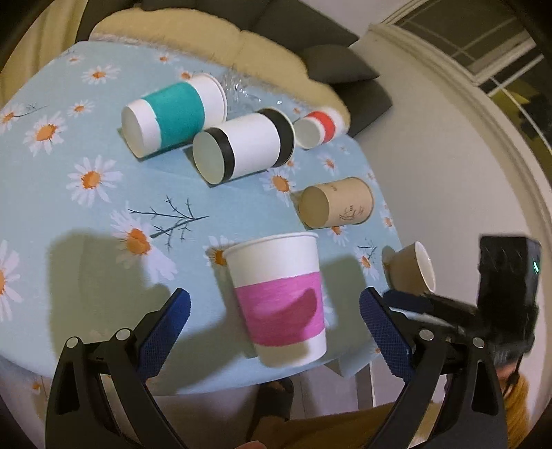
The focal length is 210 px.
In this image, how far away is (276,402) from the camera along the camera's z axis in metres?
0.46

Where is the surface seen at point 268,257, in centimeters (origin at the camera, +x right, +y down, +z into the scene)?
(-0.5, 1.6, 12.9)

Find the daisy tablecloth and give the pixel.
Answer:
(86, 214)

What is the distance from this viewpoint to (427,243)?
24.44 inches

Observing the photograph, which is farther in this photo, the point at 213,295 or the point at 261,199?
the point at 261,199

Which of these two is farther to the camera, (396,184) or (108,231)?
(396,184)

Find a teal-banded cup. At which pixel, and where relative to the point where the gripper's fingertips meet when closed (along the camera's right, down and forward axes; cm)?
[173, 117], offset (-8.9, -13.2, 1.8)

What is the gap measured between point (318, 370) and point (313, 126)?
794mm

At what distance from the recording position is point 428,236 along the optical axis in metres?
0.62

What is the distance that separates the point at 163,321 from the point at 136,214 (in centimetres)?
11.0

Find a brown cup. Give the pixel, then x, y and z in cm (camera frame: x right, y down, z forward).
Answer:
(336, 207), at (6.8, -2.7, 23.5)

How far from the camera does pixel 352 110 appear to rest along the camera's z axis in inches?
33.06

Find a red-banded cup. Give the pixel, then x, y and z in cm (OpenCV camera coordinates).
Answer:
(319, 128), at (6.8, -16.6, 31.1)

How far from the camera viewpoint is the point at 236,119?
0.618 feet

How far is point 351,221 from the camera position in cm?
26.6

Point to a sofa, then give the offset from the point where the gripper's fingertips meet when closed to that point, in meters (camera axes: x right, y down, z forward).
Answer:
(311,52), offset (0.170, -0.936, 0.654)

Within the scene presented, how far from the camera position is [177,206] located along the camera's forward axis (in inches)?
6.86

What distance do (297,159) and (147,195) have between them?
23.1 cm

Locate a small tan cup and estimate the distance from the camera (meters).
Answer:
[412, 269], 0.296 meters

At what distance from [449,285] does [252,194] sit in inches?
27.75

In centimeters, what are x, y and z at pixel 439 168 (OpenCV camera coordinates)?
(59.8, -23.4, 59.6)

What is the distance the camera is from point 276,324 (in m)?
0.13

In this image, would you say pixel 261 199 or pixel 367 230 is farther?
pixel 367 230
